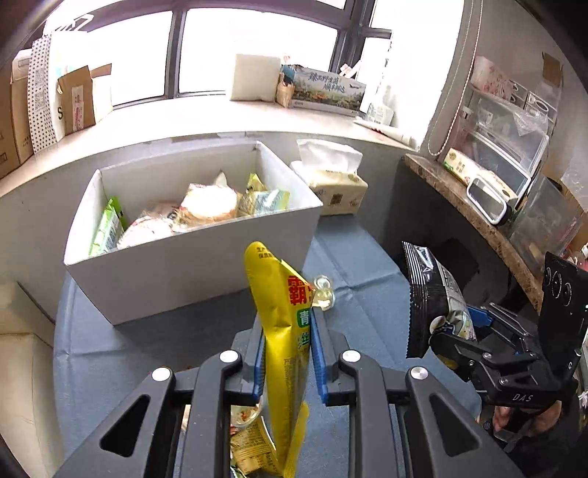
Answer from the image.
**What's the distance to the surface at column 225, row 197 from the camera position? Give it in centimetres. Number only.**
29.8

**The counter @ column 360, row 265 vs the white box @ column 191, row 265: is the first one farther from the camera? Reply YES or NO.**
YES.

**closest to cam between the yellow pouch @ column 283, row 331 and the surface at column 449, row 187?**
yellow pouch @ column 283, row 331

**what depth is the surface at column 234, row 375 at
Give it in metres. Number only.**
0.074

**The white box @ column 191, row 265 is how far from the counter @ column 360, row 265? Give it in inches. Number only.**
10.5

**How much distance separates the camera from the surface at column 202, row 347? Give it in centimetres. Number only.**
23.3

